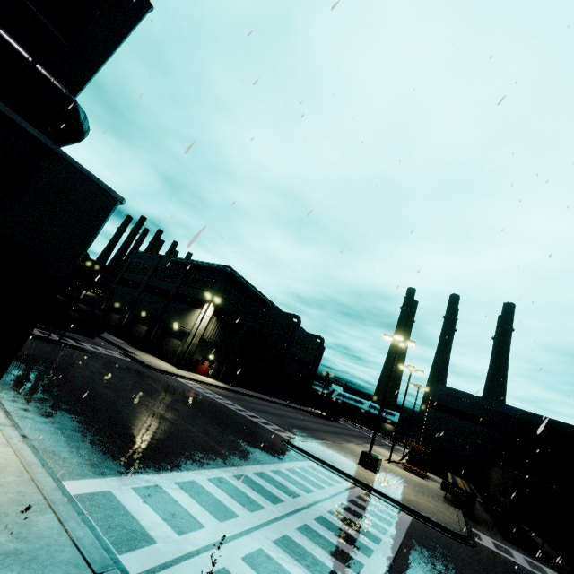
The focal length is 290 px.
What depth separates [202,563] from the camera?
17.9ft

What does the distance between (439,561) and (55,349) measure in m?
23.3

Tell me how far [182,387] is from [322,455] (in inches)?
507

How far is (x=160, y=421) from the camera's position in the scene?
1311 centimetres

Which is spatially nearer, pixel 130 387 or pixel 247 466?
pixel 247 466

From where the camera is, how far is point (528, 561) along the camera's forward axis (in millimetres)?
15031

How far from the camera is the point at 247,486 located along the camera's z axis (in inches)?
388

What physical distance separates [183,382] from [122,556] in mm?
24794

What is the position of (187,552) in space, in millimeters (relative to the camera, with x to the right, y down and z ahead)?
(-1930, 5179, 5590)

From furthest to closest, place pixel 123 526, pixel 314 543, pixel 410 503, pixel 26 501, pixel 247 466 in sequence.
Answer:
pixel 410 503
pixel 247 466
pixel 314 543
pixel 123 526
pixel 26 501

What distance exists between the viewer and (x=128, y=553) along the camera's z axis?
16.4 feet

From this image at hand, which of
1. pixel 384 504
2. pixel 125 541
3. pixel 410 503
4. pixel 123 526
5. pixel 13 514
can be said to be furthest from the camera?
pixel 410 503

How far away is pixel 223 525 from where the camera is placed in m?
7.01

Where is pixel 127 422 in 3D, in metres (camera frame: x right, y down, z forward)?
(-6.20, 5.29, 11.17)

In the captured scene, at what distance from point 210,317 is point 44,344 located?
20705 millimetres

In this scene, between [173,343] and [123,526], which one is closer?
[123,526]

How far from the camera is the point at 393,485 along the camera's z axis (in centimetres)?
1875

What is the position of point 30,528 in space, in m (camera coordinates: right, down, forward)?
(-3.88, 3.65, 4.33)

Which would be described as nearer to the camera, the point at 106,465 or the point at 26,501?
the point at 26,501

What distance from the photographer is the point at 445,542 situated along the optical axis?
41.5 ft

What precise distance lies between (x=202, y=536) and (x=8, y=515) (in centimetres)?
361

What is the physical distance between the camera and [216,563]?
18.4 ft

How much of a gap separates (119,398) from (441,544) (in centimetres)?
1573
